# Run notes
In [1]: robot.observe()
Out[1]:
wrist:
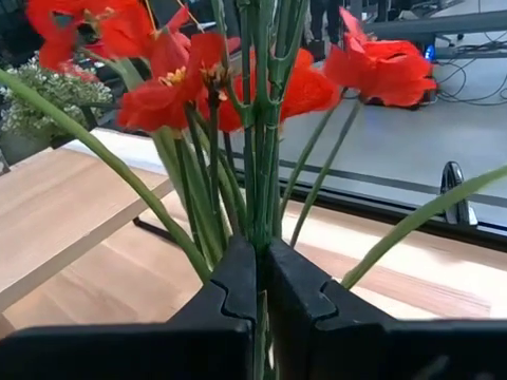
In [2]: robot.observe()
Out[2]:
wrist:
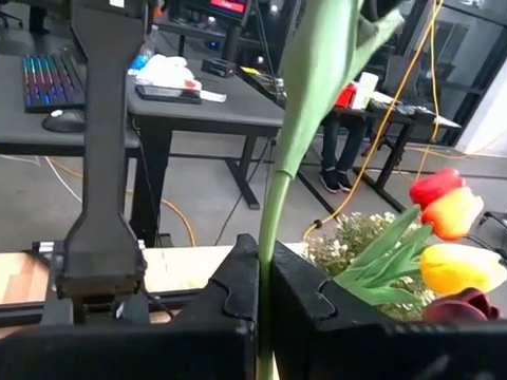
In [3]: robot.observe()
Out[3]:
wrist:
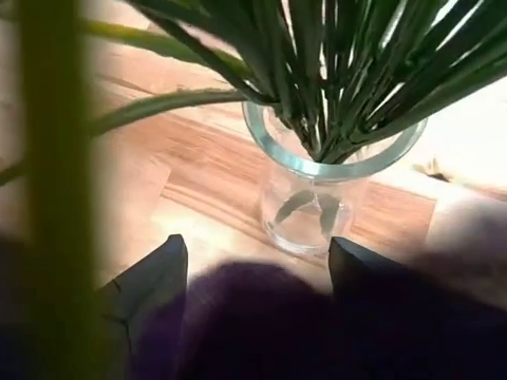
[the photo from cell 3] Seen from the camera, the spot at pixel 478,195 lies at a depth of 8.6 inches.
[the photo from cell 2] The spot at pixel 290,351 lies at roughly 2.8 inches from the camera.
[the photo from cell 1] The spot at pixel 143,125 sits 4.3 inches from the camera.
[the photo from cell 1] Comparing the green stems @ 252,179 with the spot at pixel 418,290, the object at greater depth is the spot at pixel 418,290.
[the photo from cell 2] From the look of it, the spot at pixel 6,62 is 39.2 inches from the camera.
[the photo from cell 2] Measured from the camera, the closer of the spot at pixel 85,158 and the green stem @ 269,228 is the green stem @ 269,228.
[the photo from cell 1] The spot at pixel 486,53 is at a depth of 98.5 inches.
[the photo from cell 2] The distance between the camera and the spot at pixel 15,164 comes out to 82.0 inches.
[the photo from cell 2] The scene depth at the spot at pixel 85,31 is 12.1 inches.
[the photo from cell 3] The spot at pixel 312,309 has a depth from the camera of 8.2 inches.
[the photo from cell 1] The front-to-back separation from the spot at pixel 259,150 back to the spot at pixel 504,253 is 9.1 inches.
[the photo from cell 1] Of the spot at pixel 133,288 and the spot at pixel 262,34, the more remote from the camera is the spot at pixel 133,288.
